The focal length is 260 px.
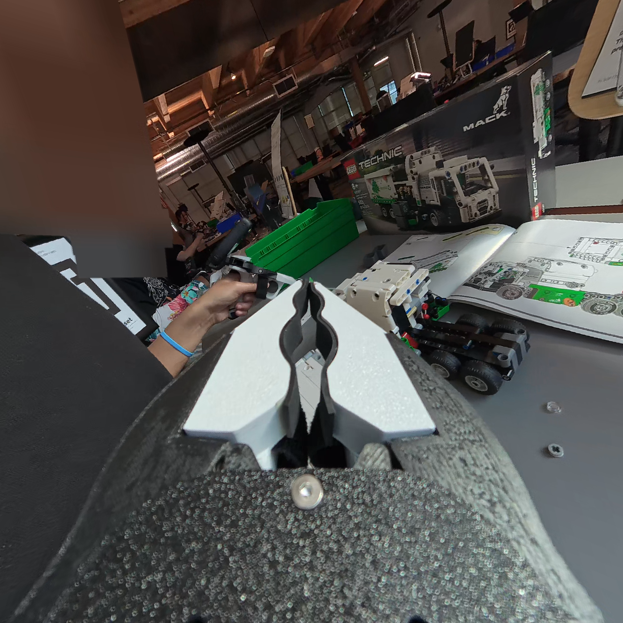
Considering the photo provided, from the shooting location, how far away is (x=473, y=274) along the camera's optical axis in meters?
0.332

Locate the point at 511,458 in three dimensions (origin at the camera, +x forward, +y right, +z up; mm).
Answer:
(185, 142, -104)

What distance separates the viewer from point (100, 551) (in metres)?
0.043

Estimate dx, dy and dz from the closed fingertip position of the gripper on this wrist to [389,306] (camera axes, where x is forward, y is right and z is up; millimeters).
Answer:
(103, 77, -10)

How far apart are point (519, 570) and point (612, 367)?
0.825 ft

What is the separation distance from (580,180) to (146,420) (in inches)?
24.67

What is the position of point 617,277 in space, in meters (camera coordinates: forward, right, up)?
(0.246, 0.288, 0.032)

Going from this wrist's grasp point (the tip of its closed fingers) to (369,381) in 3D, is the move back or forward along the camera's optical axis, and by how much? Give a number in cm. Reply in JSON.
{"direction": "back", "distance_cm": 7.5}

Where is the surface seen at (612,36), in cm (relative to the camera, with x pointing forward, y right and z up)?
(27.2, 31.3, 28.6)

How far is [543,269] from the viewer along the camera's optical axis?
0.287 metres

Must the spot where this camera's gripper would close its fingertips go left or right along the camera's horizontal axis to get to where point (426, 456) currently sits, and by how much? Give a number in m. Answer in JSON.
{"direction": "right", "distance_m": 0.027}

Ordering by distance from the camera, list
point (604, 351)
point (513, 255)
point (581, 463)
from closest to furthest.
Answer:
point (581, 463)
point (604, 351)
point (513, 255)

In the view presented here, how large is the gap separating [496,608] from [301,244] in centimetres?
64.6

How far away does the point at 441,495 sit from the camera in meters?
0.049

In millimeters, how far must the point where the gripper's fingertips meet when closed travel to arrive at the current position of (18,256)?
326

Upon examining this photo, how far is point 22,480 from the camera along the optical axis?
0.173m

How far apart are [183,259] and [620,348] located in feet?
8.802

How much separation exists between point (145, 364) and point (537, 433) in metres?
0.399

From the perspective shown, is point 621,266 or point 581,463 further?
point 621,266

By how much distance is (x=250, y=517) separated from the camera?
0.046 metres

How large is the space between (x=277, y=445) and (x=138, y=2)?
4.713 meters

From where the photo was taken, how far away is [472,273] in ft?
1.132

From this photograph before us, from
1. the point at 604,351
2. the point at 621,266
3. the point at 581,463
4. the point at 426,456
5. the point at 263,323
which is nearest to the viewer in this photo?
the point at 426,456

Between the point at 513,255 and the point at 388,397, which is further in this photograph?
the point at 513,255

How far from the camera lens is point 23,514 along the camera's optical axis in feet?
0.543

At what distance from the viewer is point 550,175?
36.3 cm

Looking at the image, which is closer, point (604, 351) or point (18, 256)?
point (604, 351)
